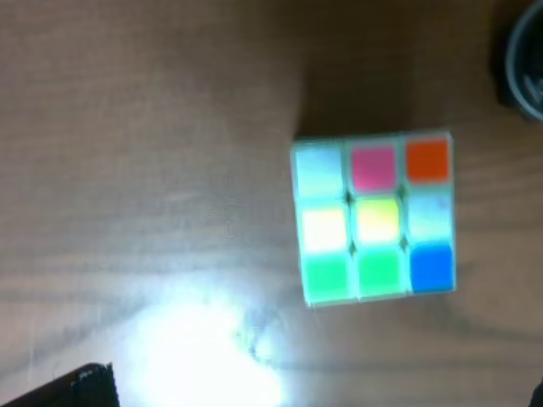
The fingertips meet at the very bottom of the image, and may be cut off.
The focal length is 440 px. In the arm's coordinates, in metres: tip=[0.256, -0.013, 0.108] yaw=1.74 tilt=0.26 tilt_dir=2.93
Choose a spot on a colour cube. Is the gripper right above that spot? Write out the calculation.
Colour cube: at (373, 217)
Where the gripper would land: (296, 268)
Error right in the picture ≈ 0.025 m
Error up in the picture ≈ 0.032 m
Picture right, in the arm's axes = (cos(yaw), sin(yaw)) = (cos(1.74), sin(1.74)) = (-0.168, 0.986)
Picture up, in the arm's axes = (-sin(yaw), cos(yaw)) = (-0.986, -0.168)
Move = error right × picture right + error up × picture up = 0.025 × (-0.168, 0.986) + 0.032 × (-0.986, -0.168) = (-0.036, 0.019) m
Goal = tip + move = (0.256, -0.013) + (-0.036, 0.019) = (0.220, 0.006) m
Length of the move = √((-0.036)² + 0.019²) = 0.041 m
Lined up (within 0.02 m)? 0.041 ≥ 0.02, so no
